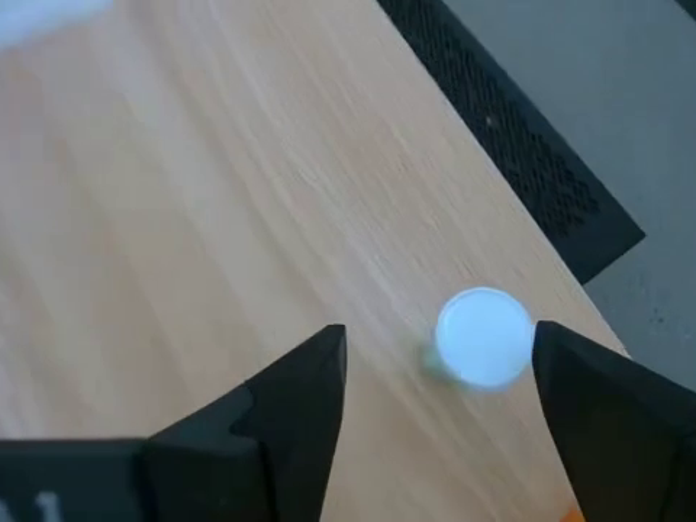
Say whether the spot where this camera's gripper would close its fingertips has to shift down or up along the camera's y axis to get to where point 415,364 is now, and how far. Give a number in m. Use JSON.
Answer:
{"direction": "down", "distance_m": 0.020}

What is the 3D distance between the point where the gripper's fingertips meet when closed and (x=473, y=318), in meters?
0.018

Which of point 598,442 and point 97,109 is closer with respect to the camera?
point 598,442

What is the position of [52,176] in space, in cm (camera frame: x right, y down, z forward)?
(-11.8, -3.4, 20.3)

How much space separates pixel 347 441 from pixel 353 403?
0.013m

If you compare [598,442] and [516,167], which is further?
[516,167]

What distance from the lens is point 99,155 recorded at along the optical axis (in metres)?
0.204

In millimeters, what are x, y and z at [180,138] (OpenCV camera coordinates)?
(-69, -51, 205)

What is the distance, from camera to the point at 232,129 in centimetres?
20.6

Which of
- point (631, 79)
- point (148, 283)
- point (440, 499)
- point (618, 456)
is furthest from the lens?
point (631, 79)

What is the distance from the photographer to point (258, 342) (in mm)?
181

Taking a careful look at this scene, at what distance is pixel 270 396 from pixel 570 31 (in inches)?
65.31

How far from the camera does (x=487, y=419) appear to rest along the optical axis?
169mm

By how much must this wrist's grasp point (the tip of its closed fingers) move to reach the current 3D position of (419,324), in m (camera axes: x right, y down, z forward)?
(0.006, 0.005, 0.072)

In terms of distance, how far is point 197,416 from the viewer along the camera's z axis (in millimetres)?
66

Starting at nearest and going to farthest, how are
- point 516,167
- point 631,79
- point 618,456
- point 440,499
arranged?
1. point 618,456
2. point 440,499
3. point 516,167
4. point 631,79

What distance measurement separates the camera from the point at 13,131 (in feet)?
0.685

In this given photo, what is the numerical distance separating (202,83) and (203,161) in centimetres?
3.8

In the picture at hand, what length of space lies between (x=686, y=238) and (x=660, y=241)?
0.253ft

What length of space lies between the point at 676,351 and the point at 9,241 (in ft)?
4.459

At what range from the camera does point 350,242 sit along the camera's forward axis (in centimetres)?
19.0

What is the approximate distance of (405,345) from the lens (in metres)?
0.178

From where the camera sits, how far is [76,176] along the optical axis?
20.2 cm

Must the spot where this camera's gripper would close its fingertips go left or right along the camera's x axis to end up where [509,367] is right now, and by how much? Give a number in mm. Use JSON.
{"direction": "right", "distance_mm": 19}

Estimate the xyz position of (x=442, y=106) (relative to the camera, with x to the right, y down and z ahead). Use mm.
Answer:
(42, -68, 205)

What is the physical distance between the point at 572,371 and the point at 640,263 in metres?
1.325

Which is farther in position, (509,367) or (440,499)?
(440,499)
